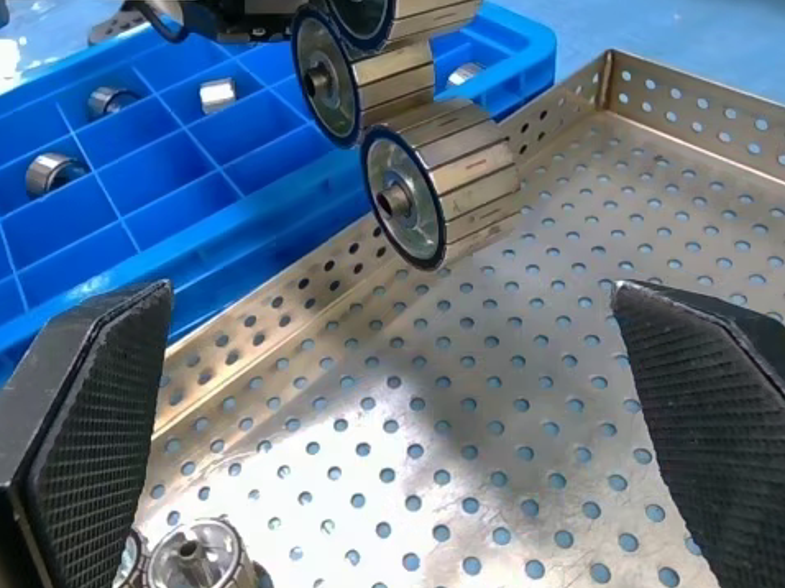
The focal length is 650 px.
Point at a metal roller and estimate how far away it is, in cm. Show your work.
Location: (439, 161)
Edges: (408, 113), (476, 248)
Apparent span = √((476 − 408)² + (248 − 113)²) = 151 px
Real span ≈ 3.5 cm
Depth = focal length × real span / apparent span = 650 × 3.5 / 151 = 15.1 cm
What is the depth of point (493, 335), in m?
0.28
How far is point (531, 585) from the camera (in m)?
0.21
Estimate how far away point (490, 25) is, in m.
0.36
